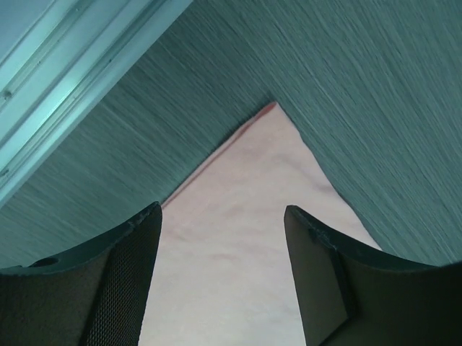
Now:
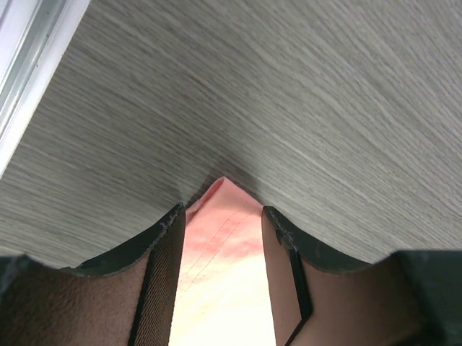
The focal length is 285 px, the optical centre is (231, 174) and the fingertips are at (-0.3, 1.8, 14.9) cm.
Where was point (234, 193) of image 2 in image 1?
[279, 118]
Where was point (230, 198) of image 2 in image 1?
[276, 121]
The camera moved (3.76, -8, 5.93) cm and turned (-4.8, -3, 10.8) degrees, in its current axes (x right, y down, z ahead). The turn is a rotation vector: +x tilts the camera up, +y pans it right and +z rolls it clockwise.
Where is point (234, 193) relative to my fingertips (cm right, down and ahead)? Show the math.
In image 1: (279, 118)
Lens distortion: small
Without the rotation = (279, 118) rotated by (4.8, 3, -10.8) degrees = (282, 82)
Shift in y = 82 − 193 = -111 px
Pixels from centre = 82 − 174 = -92 px
Depth = (focal length × move down − pixels from centre × move ahead) ÷ shift = (285 × (-8) − (-92) × 5.93) ÷ (-111) = (-2280 − (-545.56)) ÷ (-111) = -1734.44 ÷ (-111) = 15.6 cm
Right of the camera = (x − centre x) × depth ÷ focal length = (234 − 231) × 15.6 ÷ 285 = 0.2 cm
Down from the camera = (y − centre y) × depth ÷ focal length = (193 − 174) × 15.6 ÷ 285 = 1.0 cm
From the fingertips = (right, down, depth) − fingertips = (0.2, 1.0, 15.6) − (-0.3, 1.8, 14.9) = (0.5, -0.8, 0.7) cm
Would closing now pinch that exact spot? maybe
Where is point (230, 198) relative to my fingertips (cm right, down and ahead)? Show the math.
In image 1: (276, 121)
Lens distortion: small
Without the rotation = (276, 121) rotated by (4.8, 3, -10.8) degrees = (279, 86)
Shift in y = 86 − 198 = -112 px
Pixels from centre = 86 − 174 = -88 px
Depth = (focal length × move down − pixels from centre × move ahead) ÷ shift = (285 × (-8) − (-88) × 5.93) ÷ (-112) = (-2280 − (-521.84)) ÷ (-112) = -1758.16 ÷ (-112) = 15.7 cm
Right of the camera = (x − centre x) × depth ÷ focal length = (230 − 231) × 15.7 ÷ 285 = -0.1 cm
Down from the camera = (y − centre y) × depth ÷ focal length = (198 − 174) × 15.7 ÷ 285 = 1.3 cm
From the fingertips = (right, down, depth) − fingertips = (-0.1, 1.3, 15.7) − (-0.3, 1.8, 14.9) = (0.2, -0.5, 0.8) cm
Would closing now pinch that exact spot? maybe
